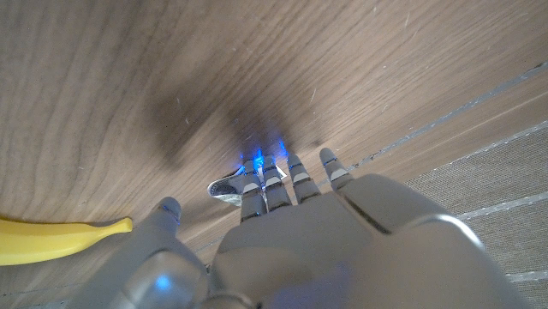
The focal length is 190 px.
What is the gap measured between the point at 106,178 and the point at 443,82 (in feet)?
0.81

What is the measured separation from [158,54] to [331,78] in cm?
8.9

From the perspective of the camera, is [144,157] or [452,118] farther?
[452,118]

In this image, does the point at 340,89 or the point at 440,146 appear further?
the point at 440,146

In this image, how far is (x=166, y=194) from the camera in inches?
6.57

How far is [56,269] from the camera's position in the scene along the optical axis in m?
0.24

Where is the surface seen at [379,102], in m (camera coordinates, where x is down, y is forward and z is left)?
(-0.037, 0.138, -0.079)

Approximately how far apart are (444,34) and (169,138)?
0.17 meters

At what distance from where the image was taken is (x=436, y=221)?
2.01 inches

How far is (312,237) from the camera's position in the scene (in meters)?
0.06

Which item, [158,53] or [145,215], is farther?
[145,215]

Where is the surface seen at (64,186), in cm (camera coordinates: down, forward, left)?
(1.7, 13.1, 14.0)

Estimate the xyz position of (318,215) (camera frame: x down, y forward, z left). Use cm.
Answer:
(1.8, 6.6, -1.7)

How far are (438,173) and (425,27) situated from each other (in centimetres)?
27.7

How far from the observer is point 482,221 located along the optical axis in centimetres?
39.2

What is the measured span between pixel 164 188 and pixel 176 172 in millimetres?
24

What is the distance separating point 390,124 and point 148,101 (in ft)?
0.58

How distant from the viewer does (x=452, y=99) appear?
15.5cm

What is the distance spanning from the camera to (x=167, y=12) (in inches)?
2.84

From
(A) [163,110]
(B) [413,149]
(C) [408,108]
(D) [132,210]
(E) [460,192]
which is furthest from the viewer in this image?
(E) [460,192]

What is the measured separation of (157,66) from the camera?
8.6cm

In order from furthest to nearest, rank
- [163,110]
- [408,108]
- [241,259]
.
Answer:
1. [408,108]
2. [163,110]
3. [241,259]

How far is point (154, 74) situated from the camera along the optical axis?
0.288 ft
